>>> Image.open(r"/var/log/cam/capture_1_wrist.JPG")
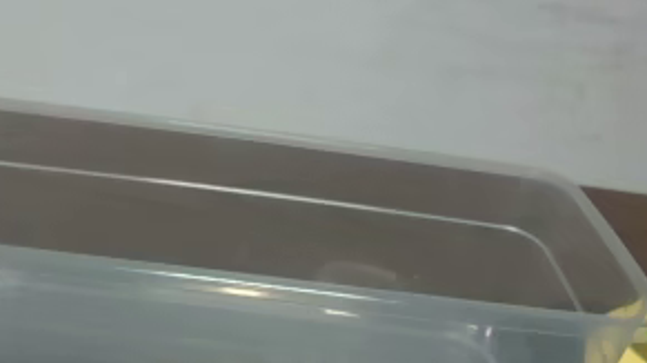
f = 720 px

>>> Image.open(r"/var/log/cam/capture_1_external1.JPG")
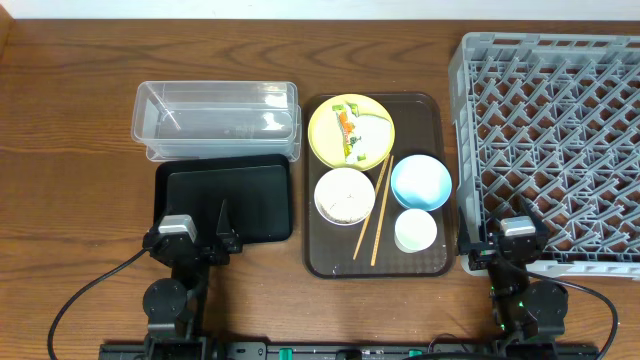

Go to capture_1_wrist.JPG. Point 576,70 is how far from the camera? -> I'd say 601 mm.
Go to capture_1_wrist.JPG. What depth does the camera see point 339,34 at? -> 581 mm.
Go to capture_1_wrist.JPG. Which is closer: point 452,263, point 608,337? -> Point 608,337, I think.
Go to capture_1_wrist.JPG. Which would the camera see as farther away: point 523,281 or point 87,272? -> point 523,281
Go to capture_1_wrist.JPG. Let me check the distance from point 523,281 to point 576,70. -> ~279 mm
